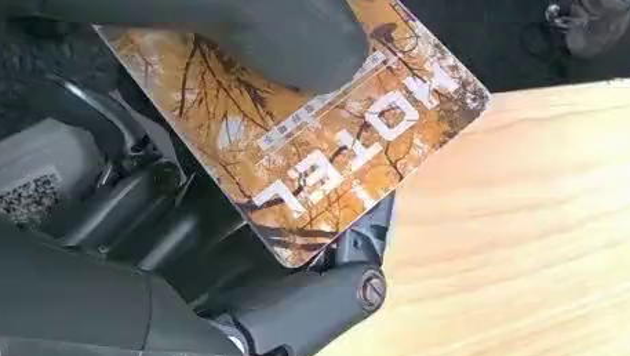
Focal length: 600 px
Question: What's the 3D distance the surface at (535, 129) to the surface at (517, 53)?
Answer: 88 centimeters

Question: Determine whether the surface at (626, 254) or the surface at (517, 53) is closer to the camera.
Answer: the surface at (626, 254)

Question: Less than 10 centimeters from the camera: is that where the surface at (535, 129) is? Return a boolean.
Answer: false

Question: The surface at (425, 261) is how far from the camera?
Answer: 23 centimeters

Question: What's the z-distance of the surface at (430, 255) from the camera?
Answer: 23 centimeters

